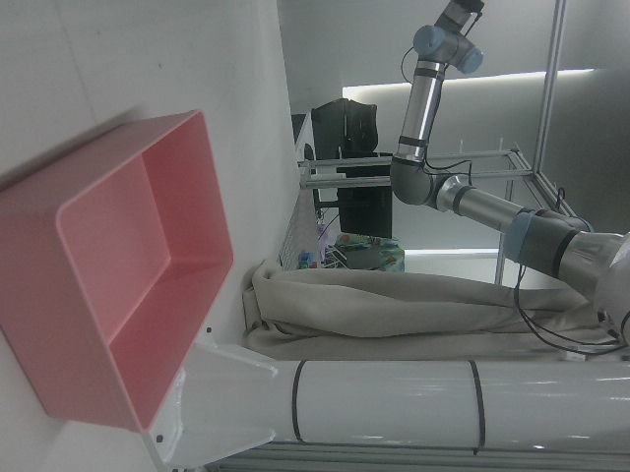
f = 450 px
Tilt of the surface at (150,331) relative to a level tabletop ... 90 deg
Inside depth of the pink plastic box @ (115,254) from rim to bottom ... 0.098 m
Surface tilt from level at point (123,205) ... 1 deg
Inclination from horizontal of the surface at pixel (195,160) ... 89 deg
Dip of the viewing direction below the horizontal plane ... 9 deg
